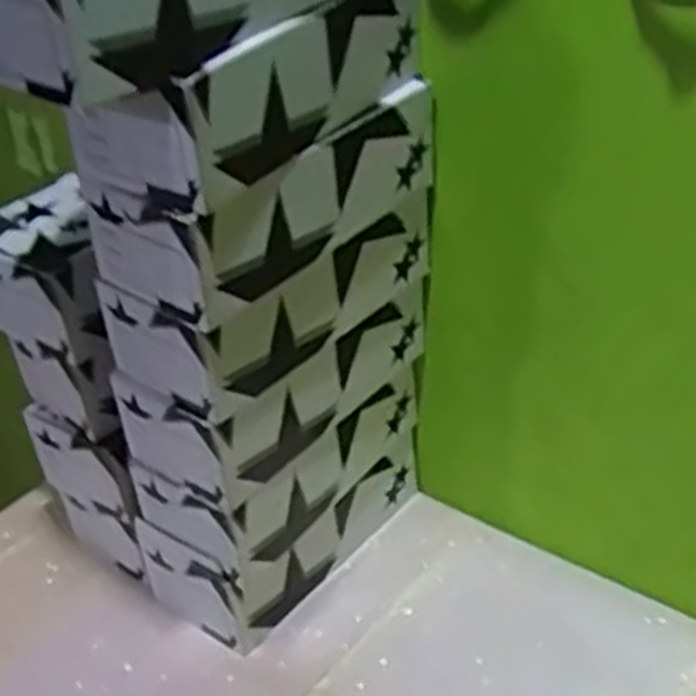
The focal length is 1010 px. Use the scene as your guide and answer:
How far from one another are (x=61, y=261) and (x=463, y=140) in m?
0.35

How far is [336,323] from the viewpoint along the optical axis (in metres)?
0.84

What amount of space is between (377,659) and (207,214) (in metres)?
0.47

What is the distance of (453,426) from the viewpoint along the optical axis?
1015 mm

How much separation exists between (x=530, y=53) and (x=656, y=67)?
101 millimetres

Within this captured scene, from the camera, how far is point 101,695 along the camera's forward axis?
0.95 m

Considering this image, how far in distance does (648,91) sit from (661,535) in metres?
0.41

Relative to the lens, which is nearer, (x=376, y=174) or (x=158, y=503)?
(x=376, y=174)

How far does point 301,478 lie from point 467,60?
1.238 feet

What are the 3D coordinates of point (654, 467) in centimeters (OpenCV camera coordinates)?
(25.9, 10.1, 87.2)

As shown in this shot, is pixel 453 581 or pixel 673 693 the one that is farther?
pixel 453 581

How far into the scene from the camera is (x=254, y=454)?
818 mm

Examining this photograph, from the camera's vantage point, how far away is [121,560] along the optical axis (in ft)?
3.35

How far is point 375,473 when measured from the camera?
1030mm

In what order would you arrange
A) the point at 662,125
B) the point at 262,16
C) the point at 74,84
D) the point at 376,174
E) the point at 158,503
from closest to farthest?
the point at 74,84 → the point at 262,16 → the point at 662,125 → the point at 376,174 → the point at 158,503

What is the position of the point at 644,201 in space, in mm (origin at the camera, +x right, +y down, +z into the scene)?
(220, -110, 758)

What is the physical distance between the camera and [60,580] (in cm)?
103.4

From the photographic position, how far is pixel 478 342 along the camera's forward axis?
36.86 inches

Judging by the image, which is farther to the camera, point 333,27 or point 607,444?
point 607,444

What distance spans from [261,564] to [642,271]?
1.310 ft

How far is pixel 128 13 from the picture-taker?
0.55 meters

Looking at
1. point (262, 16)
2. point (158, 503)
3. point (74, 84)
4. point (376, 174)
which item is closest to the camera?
point (74, 84)

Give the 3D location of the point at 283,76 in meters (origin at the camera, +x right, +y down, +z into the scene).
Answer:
(-0.042, -0.180, 0.661)
